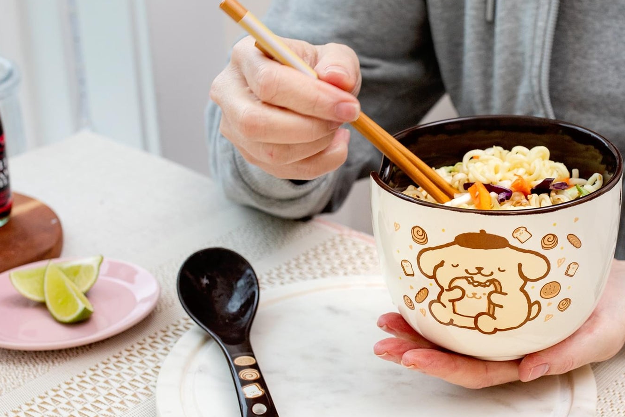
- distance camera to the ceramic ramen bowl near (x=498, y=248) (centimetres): 66.4
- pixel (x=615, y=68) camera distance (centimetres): 103.4
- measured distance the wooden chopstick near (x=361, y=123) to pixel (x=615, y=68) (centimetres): 38.3
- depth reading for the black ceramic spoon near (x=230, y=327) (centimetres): 77.6
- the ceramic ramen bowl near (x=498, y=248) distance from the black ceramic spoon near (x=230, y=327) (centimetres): 20.1
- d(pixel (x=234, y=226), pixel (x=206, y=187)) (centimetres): 8.2
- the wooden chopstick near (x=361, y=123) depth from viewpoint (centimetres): 71.2
